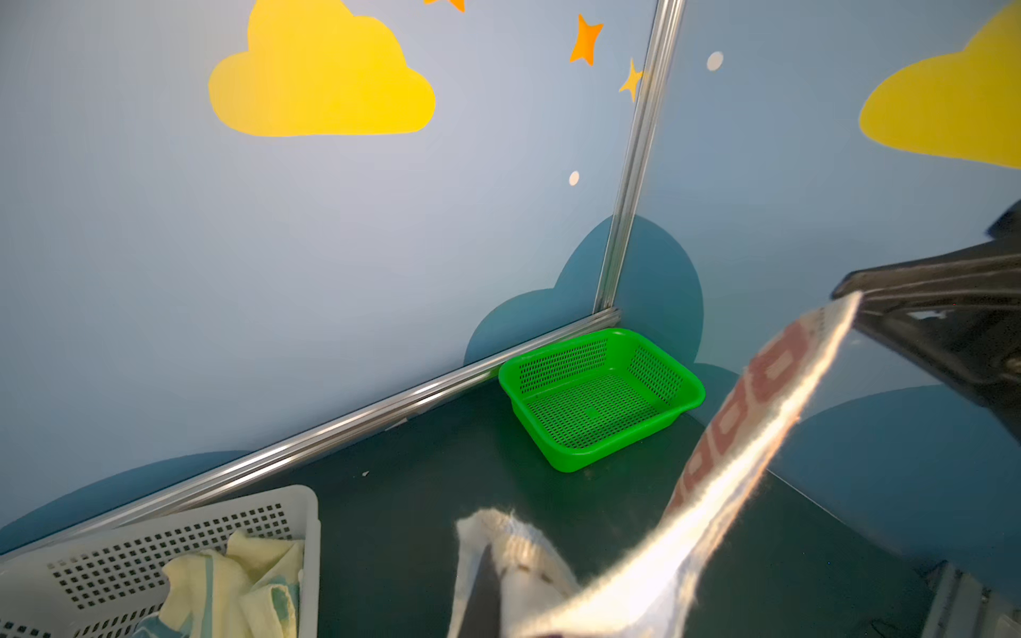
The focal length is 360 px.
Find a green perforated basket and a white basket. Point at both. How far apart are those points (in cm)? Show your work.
Green perforated basket: at (600, 395), depth ~ 80.5 cm
White basket: at (182, 530), depth ~ 44.7 cm
Offset across the image ~ 63.2 cm
Depth offset = 80.5 - 44.7 = 35.8 cm
Distance = sqrt(offset across the image**2 + depth offset**2) = sqrt(63.2**2 + 35.8**2) = 72.6 cm
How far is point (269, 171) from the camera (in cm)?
41.5
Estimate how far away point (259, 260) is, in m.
0.452
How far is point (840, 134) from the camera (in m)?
0.521
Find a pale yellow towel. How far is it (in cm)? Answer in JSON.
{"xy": [232, 590], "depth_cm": 42.0}
